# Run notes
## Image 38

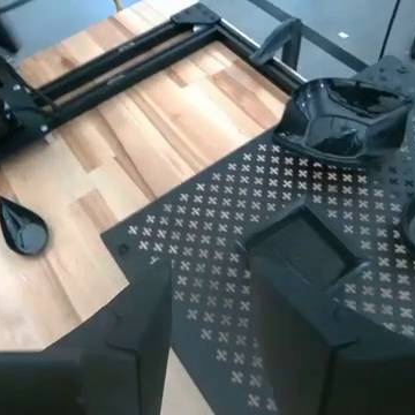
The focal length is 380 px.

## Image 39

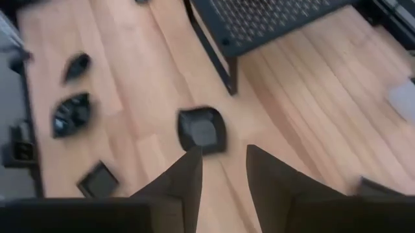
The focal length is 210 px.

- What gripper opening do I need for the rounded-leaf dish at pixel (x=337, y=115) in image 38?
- The width across the rounded-leaf dish at pixel (x=337, y=115) in image 38 works out to 8.8 cm.
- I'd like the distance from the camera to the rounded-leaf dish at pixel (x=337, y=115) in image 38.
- The scene depth at the rounded-leaf dish at pixel (x=337, y=115) in image 38 is 29.7 cm.
